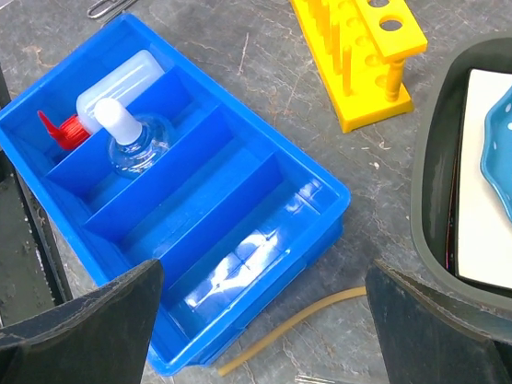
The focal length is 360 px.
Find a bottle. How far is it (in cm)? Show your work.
Location: (127, 82)
Edges: (50, 133), (161, 67)
Size in pixels = sqrt((161 - 50)^2 + (133 - 67)^2) = 129 px
Real size: about 14.2 cm
Distance from the camera = focal length * real size / size in pixels = 360 * 14.2 / 129 = 39.6 cm
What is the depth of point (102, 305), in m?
0.098
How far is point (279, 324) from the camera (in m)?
0.337
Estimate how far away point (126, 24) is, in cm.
40.5
